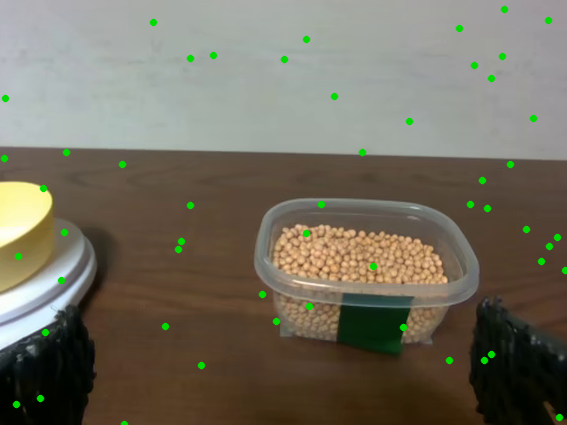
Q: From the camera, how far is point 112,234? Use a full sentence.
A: Point 112,234 lies at roughly 17.1 in from the camera.
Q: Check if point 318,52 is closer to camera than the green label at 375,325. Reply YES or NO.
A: NO
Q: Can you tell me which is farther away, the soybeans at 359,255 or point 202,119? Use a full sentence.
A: Depth comparison of the soybeans at 359,255 and point 202,119: the farther is point 202,119.
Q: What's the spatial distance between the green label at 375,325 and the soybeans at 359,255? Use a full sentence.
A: The 3D distance between the green label at 375,325 and the soybeans at 359,255 comes to 2.2 in.
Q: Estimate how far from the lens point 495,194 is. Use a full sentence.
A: Seen from the camera, point 495,194 lies at a depth of 19.6 in.
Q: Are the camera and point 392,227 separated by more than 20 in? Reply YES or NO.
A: NO
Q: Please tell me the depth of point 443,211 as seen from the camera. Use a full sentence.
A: Point 443,211 has a depth from the camera of 18.2 in.
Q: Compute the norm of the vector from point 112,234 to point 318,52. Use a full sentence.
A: As the crow flies, point 112,234 to point 318,52 is 14.1 in.
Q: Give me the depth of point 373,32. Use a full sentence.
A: Seen from the camera, point 373,32 lies at a depth of 20.1 in.
